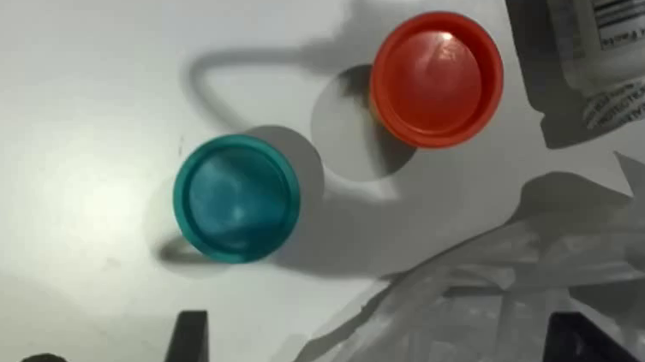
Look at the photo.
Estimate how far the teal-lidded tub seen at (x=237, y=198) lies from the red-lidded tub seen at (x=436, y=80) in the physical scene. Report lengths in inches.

3.6

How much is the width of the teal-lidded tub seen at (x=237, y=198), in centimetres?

5.1

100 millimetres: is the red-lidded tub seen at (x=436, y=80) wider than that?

No

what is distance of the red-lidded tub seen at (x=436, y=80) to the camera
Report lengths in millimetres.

248

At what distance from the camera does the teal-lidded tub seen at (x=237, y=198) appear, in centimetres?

25.2

